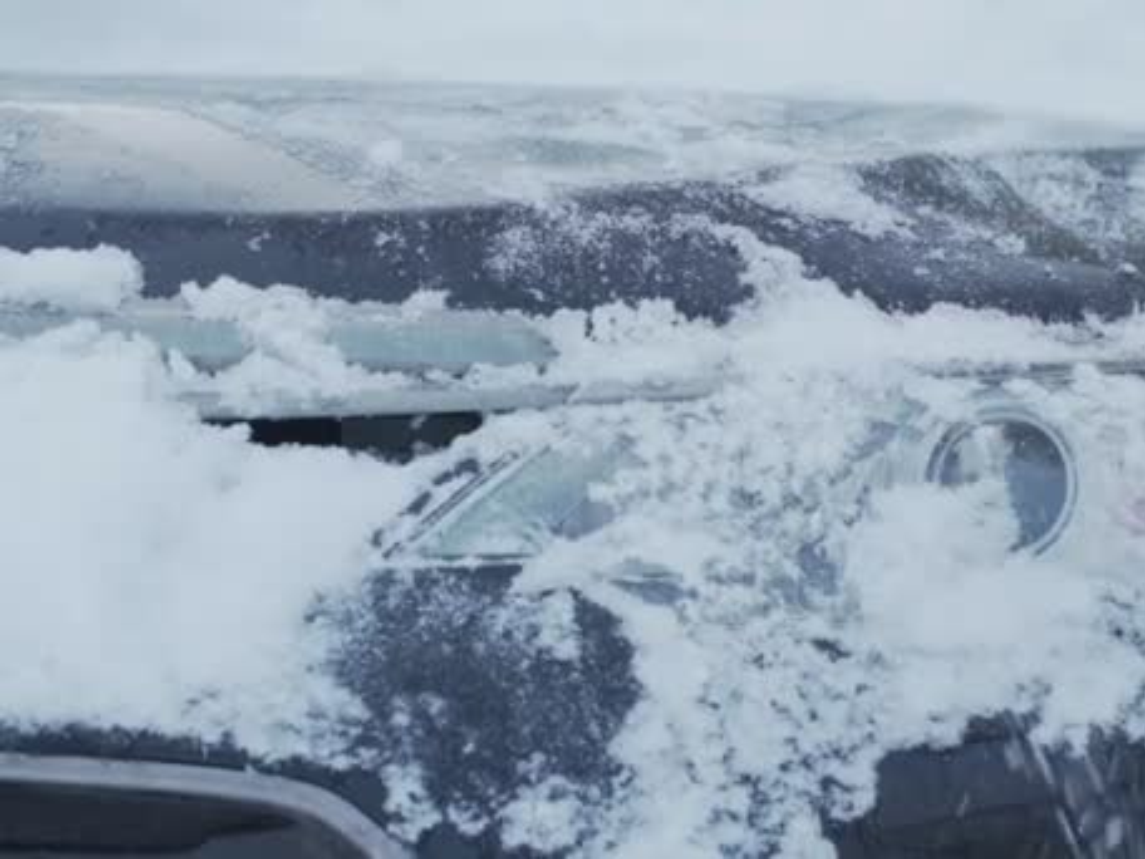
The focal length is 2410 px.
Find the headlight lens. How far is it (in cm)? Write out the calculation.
Pixel: (1015, 468)
Endpoints: (952, 428), (1070, 511)
Span in pixels = sqrt((1070 - 952)^2 + (511 - 428)^2) = 144 px
Physical span ≈ 9.0 cm
Depth = focal length * physical span / span in pixels = 2410 * 9.0 / 144 = 150.6 cm
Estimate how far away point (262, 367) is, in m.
1.491
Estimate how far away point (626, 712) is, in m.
1.390
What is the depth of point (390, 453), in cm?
148.6
